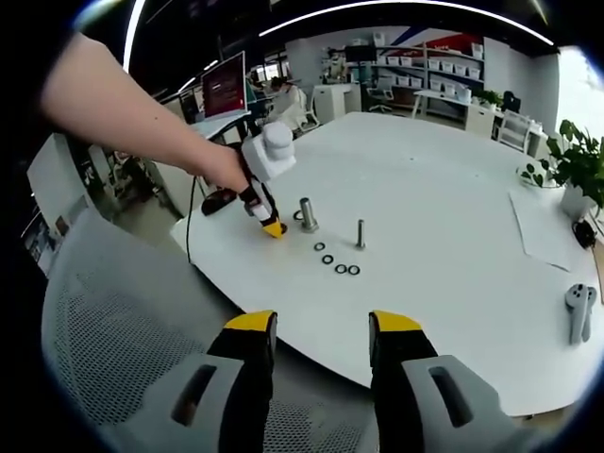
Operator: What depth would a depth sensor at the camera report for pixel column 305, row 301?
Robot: approx. 280 millimeters
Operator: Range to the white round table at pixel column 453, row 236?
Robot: approx. 315 millimeters
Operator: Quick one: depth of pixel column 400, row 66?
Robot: approx. 3674 millimeters
